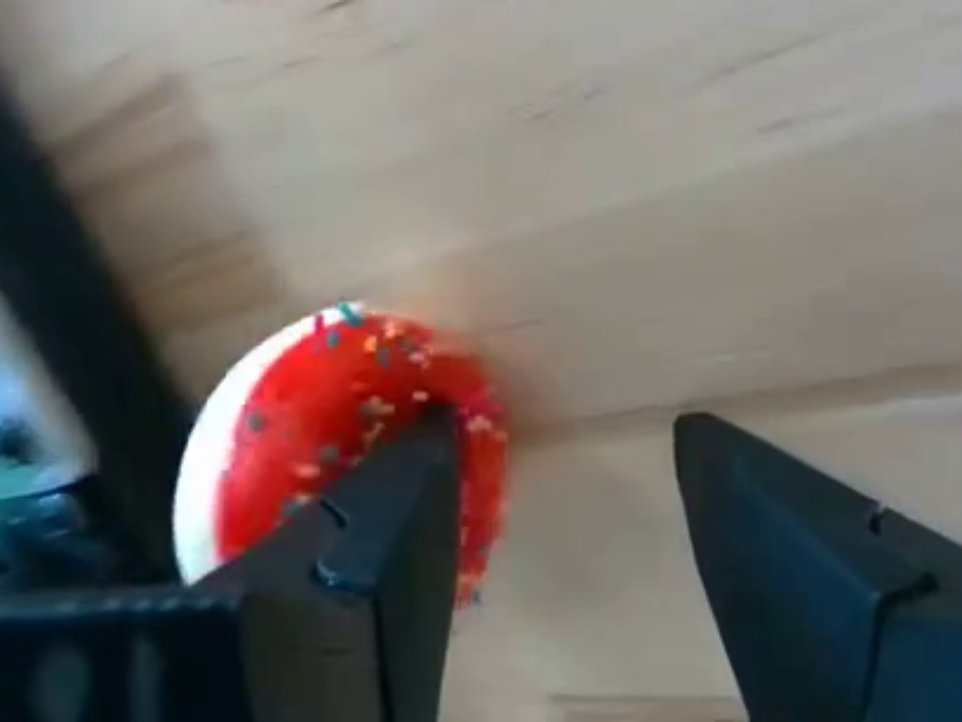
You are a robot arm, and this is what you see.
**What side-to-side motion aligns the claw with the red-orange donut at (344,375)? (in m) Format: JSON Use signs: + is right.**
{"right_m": -0.031}

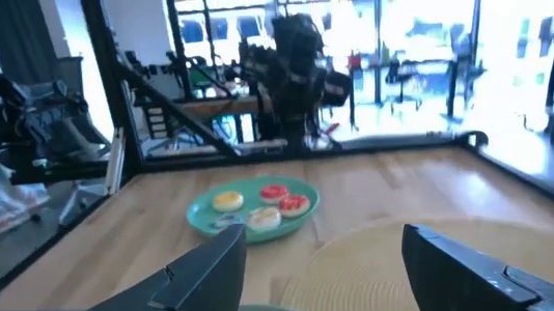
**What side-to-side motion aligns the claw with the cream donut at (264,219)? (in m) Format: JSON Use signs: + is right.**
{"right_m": -0.061}

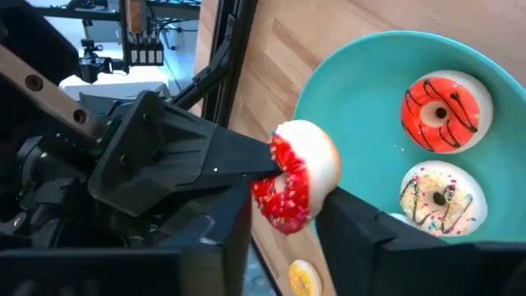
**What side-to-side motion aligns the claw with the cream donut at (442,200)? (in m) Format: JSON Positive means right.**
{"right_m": 0.097}

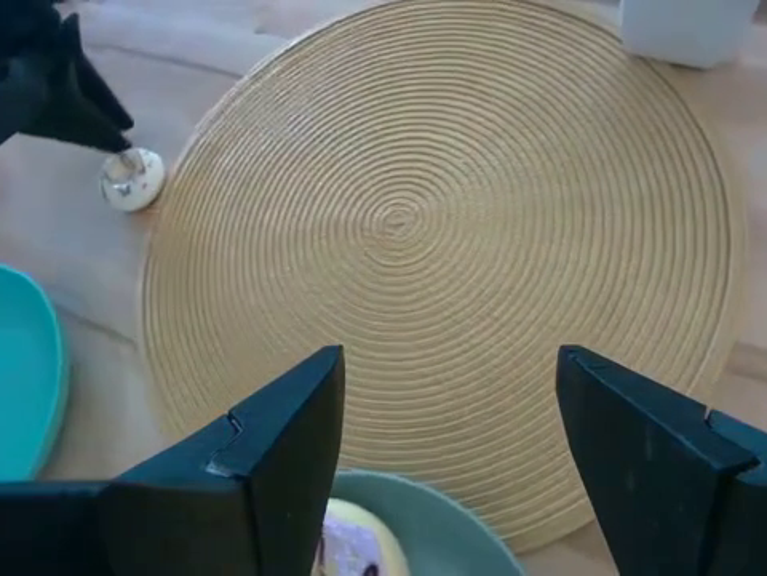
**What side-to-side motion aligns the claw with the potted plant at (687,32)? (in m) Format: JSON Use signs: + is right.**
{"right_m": 0.134}

